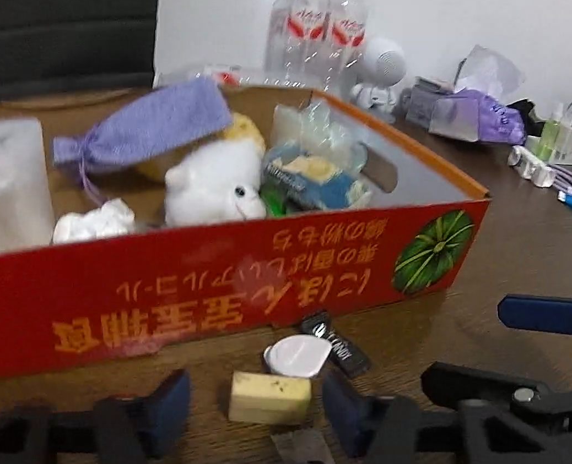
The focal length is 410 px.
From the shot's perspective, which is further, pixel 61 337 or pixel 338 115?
pixel 338 115

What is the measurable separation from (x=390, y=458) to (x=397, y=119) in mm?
678

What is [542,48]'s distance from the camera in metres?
0.761

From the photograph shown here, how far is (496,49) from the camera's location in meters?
0.722

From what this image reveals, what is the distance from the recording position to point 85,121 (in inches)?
12.24

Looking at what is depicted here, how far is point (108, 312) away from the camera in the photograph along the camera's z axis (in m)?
0.152

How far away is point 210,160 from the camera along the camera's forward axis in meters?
0.260

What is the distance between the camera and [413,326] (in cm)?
22.9

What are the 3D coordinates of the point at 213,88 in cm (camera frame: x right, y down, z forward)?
(-5.6, -11.5, 31.1)

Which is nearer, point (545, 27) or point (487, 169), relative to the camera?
point (487, 169)

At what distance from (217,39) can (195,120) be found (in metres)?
0.329

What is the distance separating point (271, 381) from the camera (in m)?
0.154

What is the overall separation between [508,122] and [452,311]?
0.471 metres

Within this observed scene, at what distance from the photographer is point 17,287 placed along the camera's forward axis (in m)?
0.125

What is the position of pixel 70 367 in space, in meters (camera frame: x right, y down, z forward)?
(-0.097, 0.060, 0.160)

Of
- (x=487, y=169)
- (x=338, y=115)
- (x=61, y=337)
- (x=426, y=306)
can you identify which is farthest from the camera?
(x=487, y=169)

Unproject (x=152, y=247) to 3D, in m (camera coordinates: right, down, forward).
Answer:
(-0.048, 0.005, 0.144)

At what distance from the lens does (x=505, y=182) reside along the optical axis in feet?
1.676

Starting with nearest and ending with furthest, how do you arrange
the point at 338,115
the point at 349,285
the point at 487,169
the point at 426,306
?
the point at 349,285 < the point at 426,306 < the point at 338,115 < the point at 487,169

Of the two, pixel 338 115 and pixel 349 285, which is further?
pixel 338 115

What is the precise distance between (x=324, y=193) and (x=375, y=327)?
0.094 m

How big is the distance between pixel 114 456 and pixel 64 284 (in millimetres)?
88

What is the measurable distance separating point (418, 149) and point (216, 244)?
0.615ft
